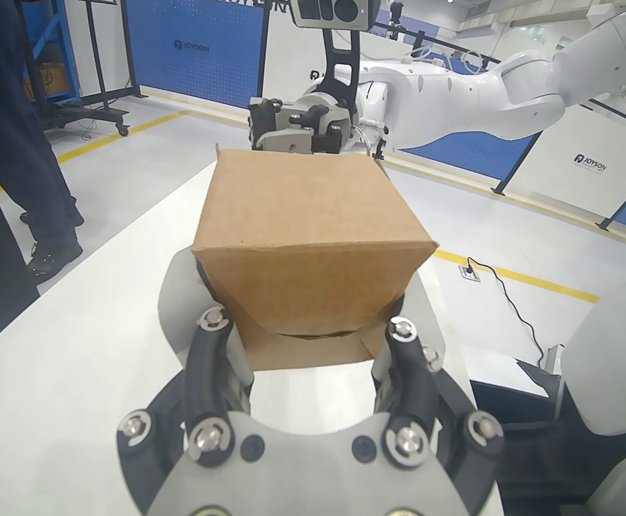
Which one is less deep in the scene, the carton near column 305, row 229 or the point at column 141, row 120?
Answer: carton near column 305, row 229
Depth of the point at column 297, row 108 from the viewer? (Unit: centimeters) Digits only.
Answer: 21.2
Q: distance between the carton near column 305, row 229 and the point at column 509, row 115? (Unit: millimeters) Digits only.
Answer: 433
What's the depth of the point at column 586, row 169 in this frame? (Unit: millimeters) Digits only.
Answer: 2695
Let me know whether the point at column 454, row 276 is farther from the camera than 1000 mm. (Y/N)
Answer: Y
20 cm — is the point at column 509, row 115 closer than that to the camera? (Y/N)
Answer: N
